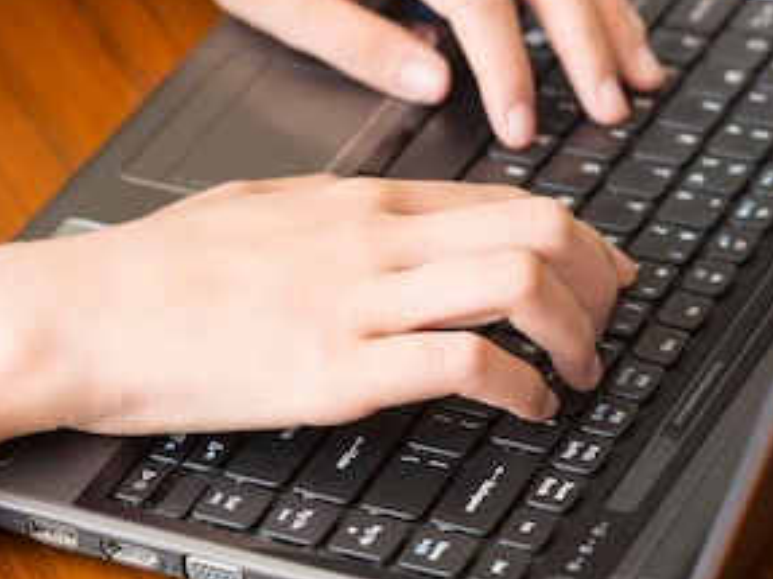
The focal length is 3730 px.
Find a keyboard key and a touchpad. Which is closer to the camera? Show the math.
Keyboard key: pixel (351, 456), depth ≈ 100.5 cm
Touchpad: pixel (265, 125), depth ≈ 114.8 cm
Comparison: 100.5 < 114.8
Answer: keyboard key
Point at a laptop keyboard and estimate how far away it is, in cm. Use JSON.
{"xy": [688, 286], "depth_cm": 107.0}
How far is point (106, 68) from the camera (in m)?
1.182
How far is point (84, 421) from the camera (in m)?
1.007
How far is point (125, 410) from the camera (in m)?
1.004
